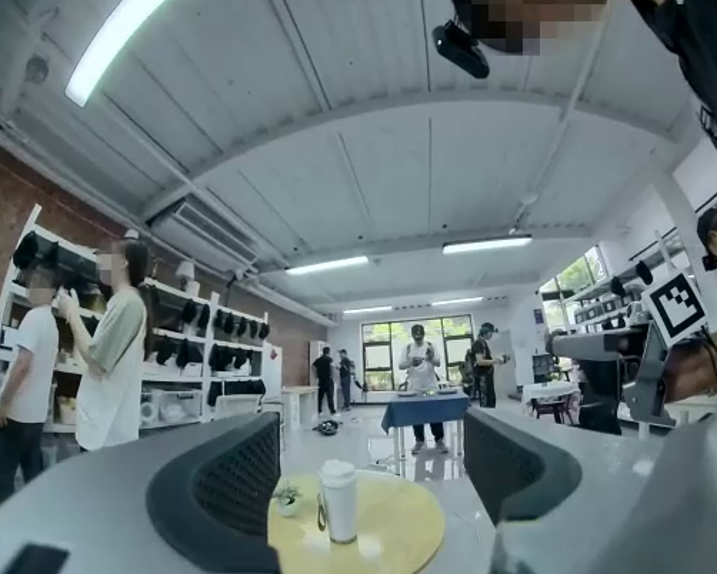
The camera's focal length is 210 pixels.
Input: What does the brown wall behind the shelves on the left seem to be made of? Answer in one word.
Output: Brick
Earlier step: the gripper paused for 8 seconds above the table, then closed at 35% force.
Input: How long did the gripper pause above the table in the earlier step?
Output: 8 seconds
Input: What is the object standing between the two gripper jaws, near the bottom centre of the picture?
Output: It is a white cup-like container with a white top.
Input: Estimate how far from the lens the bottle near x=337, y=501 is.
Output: 0.35 m
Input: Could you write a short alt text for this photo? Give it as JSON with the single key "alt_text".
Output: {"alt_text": "Wide-angle view between two gripper jaws of a bright workshop with people, shelves and a round yellow table."}
